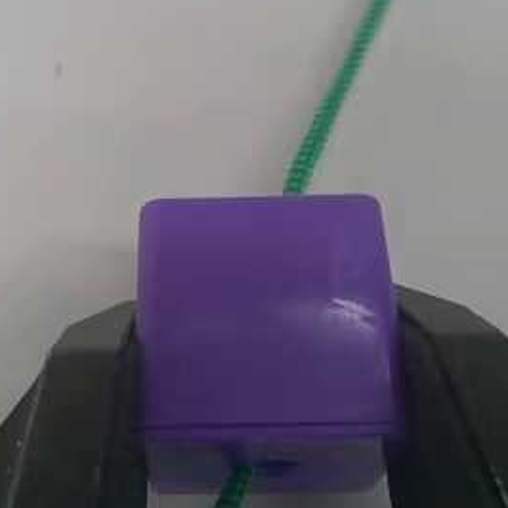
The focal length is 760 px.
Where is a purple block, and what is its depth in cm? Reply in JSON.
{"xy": [264, 338], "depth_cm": 8.2}
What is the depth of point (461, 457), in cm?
6.5
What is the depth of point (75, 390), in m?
0.071
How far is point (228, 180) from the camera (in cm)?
11.8
